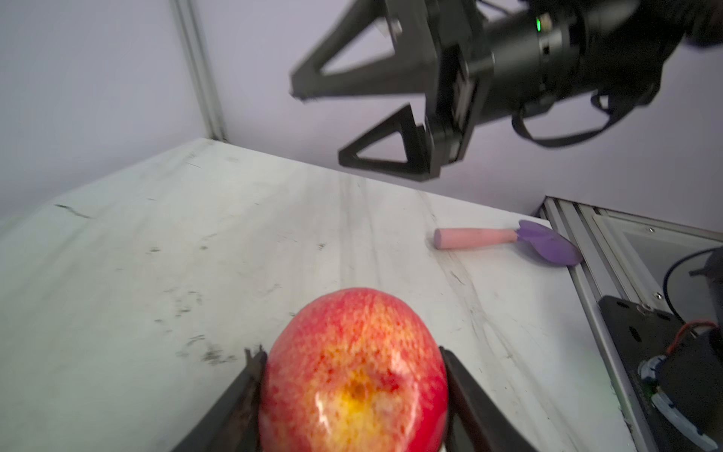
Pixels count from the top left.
Q: Guess how far point (434, 71) is from the lens.
A: 11.0 cm
Q: What's the z-distance of point (598, 418) from the camera?
A: 19.8 cm
Q: How far would I have to move to get from point (356, 226) to point (645, 30) in a straight line?
A: 29.2 cm
Q: What distance separates point (598, 418) from point (128, 217)?
A: 54.8 cm
Q: For this image, is the camera closer to point (356, 226) or not, when compared with point (645, 30)? Write 1 for yes and 0 for no.
A: 0
Q: What's the as-the-crow-flies distance from point (202, 206) to point (508, 220)?
A: 46.7 cm
